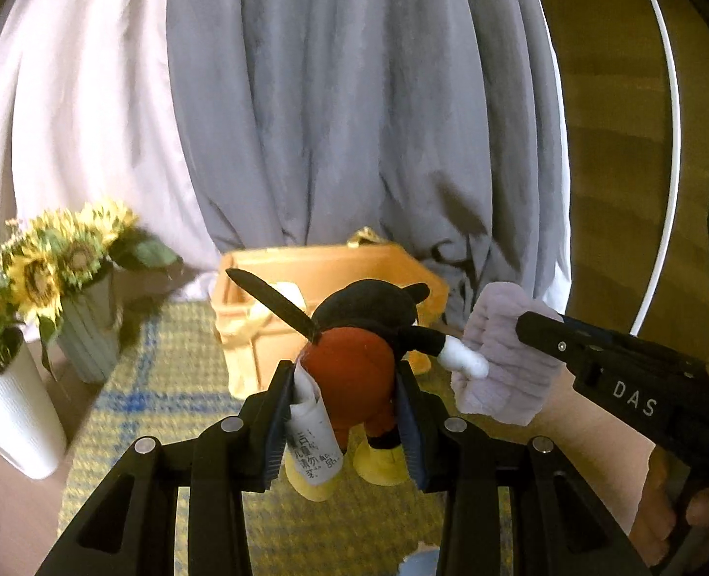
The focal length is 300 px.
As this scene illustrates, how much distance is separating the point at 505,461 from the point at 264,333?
30.2 centimetres

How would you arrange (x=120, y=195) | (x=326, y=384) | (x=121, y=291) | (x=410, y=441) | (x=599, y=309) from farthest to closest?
(x=121, y=291) > (x=599, y=309) > (x=120, y=195) > (x=326, y=384) > (x=410, y=441)

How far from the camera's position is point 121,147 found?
0.333 metres

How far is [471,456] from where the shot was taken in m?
0.063

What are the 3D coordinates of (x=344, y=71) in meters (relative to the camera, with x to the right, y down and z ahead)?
(-0.012, -0.325, 0.366)

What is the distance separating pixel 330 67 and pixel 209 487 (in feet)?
1.643

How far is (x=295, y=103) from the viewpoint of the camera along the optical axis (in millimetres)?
396

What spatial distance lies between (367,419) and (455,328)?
1.637 feet

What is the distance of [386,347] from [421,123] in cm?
44.0

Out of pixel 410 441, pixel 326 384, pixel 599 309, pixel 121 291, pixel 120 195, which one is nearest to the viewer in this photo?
pixel 410 441

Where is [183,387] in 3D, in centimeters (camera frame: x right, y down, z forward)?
(-23.9, 14.0, 35.8)

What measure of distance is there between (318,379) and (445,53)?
1.615ft

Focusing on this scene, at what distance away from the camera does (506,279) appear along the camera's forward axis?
1.601 ft

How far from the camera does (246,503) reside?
22.7cm

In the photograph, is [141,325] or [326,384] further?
[141,325]

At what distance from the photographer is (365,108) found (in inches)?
15.80

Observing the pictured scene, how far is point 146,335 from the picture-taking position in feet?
1.396

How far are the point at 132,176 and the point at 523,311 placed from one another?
0.535 meters

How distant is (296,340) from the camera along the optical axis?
34.8 cm

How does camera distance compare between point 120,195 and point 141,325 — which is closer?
point 120,195

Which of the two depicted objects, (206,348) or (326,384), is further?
(206,348)

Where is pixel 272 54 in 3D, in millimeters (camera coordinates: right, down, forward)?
(-116, -346, 334)

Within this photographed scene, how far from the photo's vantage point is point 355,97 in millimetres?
388
